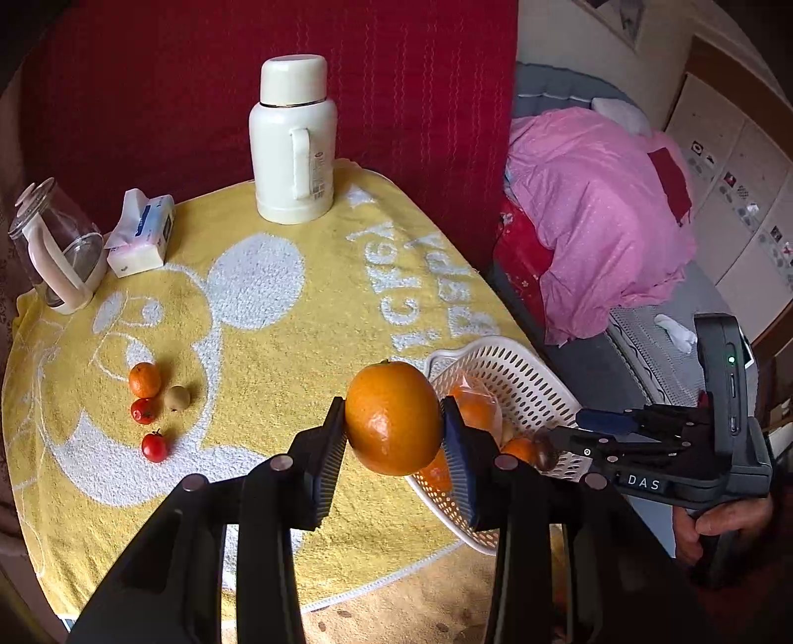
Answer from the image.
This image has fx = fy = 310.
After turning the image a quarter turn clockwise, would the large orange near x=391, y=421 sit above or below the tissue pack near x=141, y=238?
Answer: below
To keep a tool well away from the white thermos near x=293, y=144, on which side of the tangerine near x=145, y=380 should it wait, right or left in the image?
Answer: left
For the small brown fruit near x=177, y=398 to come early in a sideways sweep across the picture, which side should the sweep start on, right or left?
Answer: left
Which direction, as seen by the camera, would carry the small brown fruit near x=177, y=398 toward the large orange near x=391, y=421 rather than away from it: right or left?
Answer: right
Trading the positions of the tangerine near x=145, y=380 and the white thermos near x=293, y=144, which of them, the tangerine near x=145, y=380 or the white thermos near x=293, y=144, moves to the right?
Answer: the tangerine
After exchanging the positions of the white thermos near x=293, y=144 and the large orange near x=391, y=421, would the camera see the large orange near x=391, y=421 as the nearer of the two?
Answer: no
